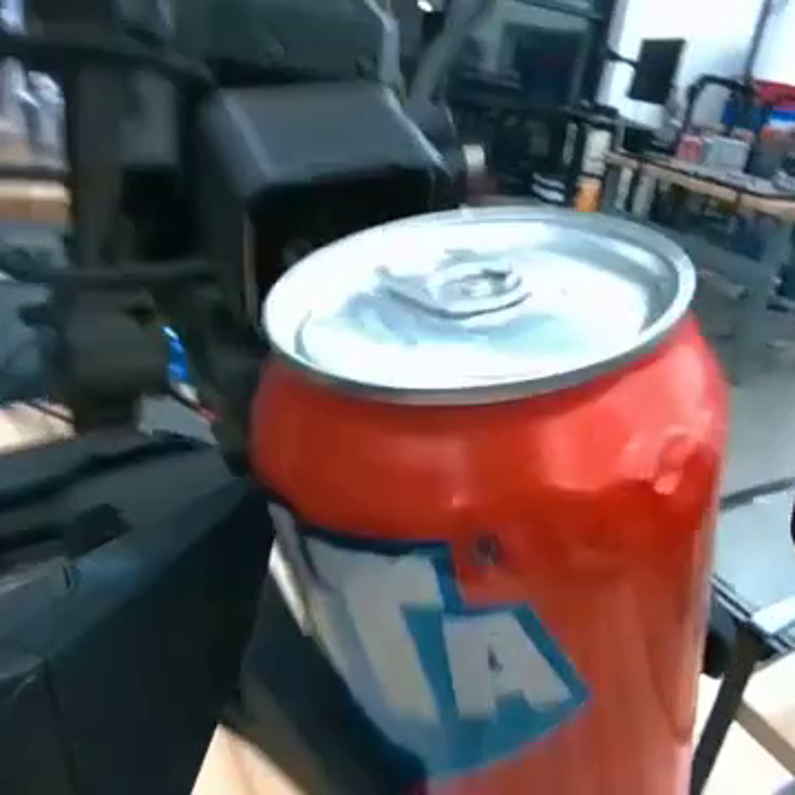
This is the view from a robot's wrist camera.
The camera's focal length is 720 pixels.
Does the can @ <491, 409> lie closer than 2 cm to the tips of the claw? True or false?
False.
